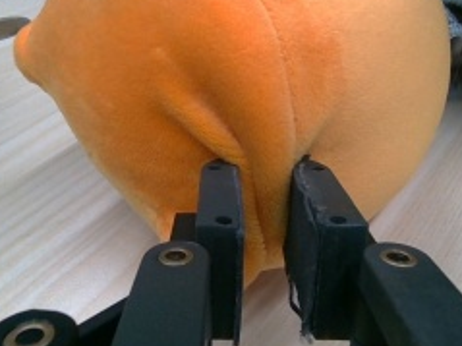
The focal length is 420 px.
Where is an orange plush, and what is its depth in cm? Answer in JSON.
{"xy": [248, 51], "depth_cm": 9.9}
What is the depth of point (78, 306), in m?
0.142
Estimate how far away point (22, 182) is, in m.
0.191
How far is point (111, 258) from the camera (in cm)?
15.6
